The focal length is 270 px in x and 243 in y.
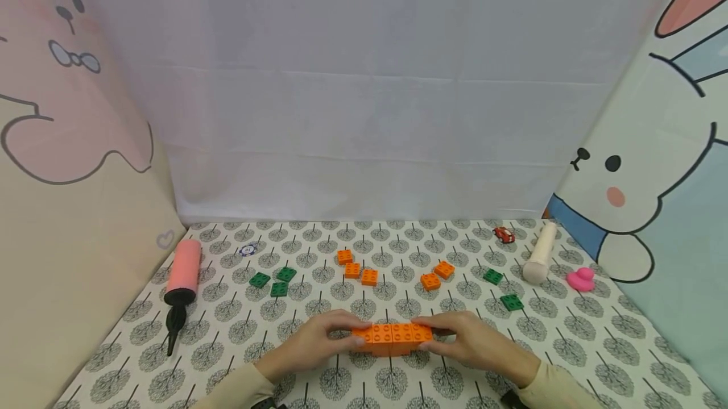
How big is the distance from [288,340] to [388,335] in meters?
0.15

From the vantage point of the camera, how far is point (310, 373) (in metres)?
0.44

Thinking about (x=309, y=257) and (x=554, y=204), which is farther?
(x=554, y=204)

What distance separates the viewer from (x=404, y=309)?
0.53m

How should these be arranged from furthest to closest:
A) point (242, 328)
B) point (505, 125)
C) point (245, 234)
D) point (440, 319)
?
point (245, 234), point (505, 125), point (242, 328), point (440, 319)

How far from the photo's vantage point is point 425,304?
540 mm

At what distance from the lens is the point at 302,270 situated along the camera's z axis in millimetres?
608

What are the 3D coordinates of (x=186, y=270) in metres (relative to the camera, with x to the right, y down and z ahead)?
(-0.372, 0.153, 0.564)

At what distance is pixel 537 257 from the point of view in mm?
590

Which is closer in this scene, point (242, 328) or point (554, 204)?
point (242, 328)

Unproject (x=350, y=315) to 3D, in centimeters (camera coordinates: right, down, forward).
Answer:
(-2.5, 20.2, 44.3)

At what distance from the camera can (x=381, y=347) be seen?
44.8 centimetres

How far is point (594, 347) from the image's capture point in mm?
468

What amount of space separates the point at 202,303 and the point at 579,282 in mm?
769

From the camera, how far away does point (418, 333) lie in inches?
16.80

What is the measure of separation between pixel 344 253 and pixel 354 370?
0.26 meters

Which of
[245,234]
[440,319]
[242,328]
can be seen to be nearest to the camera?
[440,319]

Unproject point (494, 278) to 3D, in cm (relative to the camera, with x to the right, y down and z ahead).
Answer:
(27.4, 17.6, 57.7)

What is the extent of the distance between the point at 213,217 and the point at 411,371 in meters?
0.62

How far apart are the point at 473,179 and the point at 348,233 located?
0.34 meters

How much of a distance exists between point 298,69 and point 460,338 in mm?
572

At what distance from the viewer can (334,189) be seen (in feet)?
2.22

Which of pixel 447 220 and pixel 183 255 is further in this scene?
pixel 447 220
